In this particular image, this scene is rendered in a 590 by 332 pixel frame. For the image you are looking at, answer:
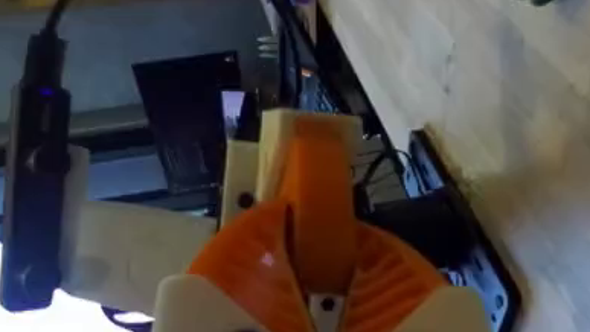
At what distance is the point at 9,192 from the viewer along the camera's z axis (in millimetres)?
306

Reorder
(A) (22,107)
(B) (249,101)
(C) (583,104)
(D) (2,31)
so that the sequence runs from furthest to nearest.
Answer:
(D) (2,31), (B) (249,101), (A) (22,107), (C) (583,104)

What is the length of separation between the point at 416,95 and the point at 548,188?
0.695ft

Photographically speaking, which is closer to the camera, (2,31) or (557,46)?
(557,46)

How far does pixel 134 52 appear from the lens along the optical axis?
10.985ft

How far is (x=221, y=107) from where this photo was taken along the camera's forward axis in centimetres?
217.6

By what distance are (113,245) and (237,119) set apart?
194.0 centimetres

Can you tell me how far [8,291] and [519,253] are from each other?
30.7 cm

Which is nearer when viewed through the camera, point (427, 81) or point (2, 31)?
point (427, 81)

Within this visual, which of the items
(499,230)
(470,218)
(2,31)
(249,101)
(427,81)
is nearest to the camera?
(499,230)

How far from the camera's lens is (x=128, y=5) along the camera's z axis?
320.8cm

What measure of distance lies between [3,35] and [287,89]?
8.666ft

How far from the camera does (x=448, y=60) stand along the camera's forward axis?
43.1 cm

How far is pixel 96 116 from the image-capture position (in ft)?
11.586

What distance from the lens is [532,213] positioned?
33.7cm

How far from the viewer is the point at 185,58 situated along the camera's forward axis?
6.540ft

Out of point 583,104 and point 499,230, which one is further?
point 499,230

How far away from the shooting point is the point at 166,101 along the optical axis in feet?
6.999

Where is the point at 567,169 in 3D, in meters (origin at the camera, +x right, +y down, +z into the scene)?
(0.148, 0.002, 0.296)

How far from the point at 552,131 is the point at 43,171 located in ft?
0.912

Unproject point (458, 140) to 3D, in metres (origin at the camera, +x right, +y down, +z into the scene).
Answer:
(0.128, -0.020, 0.434)

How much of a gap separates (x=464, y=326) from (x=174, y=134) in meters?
2.216

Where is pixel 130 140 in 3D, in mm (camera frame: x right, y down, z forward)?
(-1036, -156, 3592)
